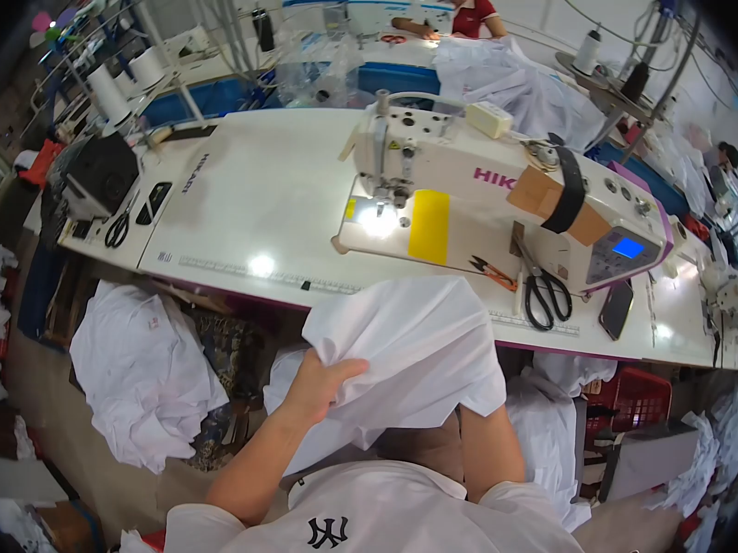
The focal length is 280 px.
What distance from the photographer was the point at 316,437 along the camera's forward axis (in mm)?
473

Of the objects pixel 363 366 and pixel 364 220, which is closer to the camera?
pixel 363 366

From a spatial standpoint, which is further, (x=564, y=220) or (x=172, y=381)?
(x=172, y=381)

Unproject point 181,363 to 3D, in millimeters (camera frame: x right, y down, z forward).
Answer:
(-507, 230, 617)

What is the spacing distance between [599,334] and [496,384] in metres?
0.29

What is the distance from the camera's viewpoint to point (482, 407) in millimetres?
349

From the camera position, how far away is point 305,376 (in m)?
0.34

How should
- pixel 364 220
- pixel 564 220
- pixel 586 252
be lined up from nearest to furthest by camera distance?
pixel 564 220, pixel 586 252, pixel 364 220

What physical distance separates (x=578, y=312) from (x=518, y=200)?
30.0 centimetres

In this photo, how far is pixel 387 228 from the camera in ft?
1.70

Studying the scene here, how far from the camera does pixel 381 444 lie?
0.54m

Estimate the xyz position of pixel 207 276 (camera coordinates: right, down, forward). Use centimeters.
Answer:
(-31.7, -0.3, 49.2)

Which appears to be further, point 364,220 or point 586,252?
point 364,220

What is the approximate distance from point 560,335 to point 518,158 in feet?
1.09

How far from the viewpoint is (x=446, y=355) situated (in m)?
0.38

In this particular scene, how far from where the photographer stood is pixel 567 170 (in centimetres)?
29.0

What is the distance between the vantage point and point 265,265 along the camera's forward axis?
1.622 feet

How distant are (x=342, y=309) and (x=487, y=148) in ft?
0.94

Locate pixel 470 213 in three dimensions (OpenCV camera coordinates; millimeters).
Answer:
(202, -126, 530)

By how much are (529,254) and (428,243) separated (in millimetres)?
202

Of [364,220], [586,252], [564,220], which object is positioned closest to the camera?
[564,220]

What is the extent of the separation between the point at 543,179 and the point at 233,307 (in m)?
0.78

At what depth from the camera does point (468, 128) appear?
12.49 inches
